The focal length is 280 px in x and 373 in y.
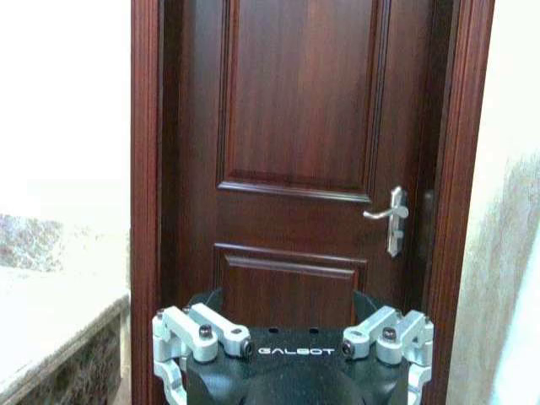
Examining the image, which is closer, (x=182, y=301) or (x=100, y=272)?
(x=100, y=272)

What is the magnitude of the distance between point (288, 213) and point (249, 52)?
0.33 meters

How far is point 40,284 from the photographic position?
2.101ft

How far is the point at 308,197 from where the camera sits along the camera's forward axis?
0.73 m

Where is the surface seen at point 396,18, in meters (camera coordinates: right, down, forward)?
(0.314, -0.355, 0.691)

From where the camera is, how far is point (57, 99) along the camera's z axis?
0.67m

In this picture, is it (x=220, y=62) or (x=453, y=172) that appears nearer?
(x=453, y=172)

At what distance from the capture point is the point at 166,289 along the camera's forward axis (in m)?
0.71

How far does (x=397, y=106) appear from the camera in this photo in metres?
0.70

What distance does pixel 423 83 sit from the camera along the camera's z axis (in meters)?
0.69

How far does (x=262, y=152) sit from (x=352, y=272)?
340 mm

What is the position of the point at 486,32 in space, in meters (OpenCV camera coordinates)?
(0.454, -0.275, 0.578)

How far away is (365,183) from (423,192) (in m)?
0.14

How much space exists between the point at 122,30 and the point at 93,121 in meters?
0.18

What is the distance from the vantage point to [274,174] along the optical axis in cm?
74.0

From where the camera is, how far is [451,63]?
606mm

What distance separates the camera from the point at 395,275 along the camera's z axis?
2.395 feet

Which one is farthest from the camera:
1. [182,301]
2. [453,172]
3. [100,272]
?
[182,301]

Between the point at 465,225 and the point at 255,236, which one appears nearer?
the point at 465,225

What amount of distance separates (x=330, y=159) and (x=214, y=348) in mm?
638

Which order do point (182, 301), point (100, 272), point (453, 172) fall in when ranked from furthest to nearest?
point (182, 301) → point (100, 272) → point (453, 172)

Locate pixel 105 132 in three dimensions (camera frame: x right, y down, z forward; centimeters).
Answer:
(-40.6, -13.5, 67.2)

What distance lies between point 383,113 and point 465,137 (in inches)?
7.38
